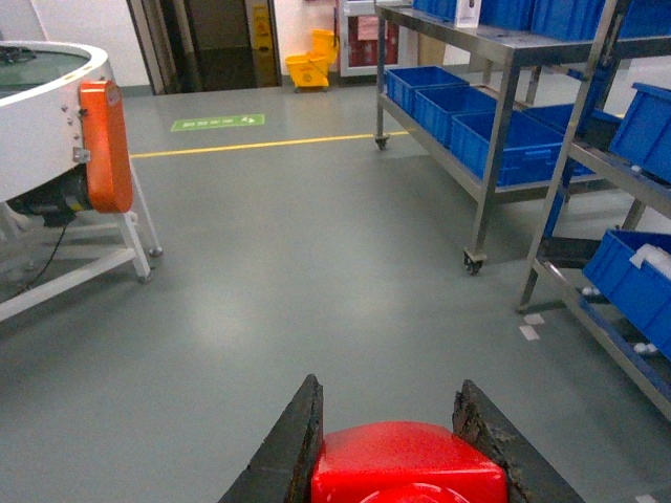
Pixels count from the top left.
Operator: the depth at the red block at (408, 463)? Use centimetres. Format: JSON
Robot: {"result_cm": 7.1}
Operator: the depth at point (23, 101)? Use centimetres. Format: JSON
Robot: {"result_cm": 115.3}
Operator: the depth at point (605, 68)? Use centimetres. Format: JSON
Robot: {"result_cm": 107.6}
Operator: the depth at point (117, 99)? Use centimetres. Format: JSON
Robot: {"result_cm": 143.2}
Operator: the depth at point (470, 259)? Use centimetres. Format: JSON
Robot: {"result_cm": 174.0}
Operator: the depth at point (319, 471)? Use centimetres. Format: JSON
Robot: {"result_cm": 7.1}
Operator: need distance point (319, 471) to the red block at (408, 463)
Use centimetres. Format: JSON
Robot: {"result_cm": 1.5}
Operator: How far from the camera would you say point (45, 202) is? Use centimetres. Format: JSON
Robot: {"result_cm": 140.4}
